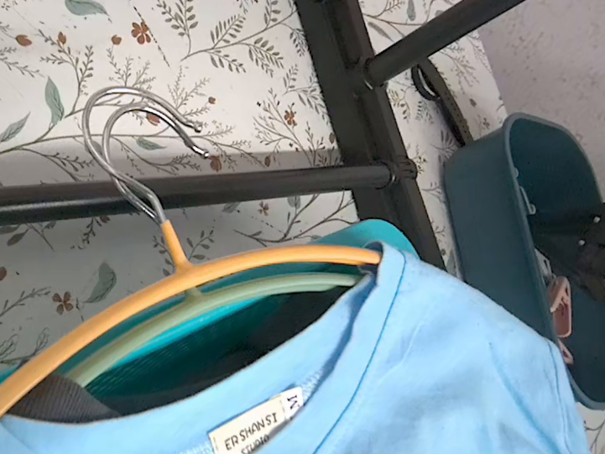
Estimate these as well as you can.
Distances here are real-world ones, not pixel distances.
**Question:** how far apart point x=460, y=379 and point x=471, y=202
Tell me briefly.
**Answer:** roughly 12.5 inches

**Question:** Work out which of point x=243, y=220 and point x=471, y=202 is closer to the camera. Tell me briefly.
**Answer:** Going with point x=243, y=220.

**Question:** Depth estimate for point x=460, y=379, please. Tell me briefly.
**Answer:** 12.1 inches, roughly.

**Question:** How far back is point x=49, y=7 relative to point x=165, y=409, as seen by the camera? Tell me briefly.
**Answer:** Looks like 5.6 inches.

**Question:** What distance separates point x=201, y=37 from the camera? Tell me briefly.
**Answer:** I'd estimate 16.4 inches.

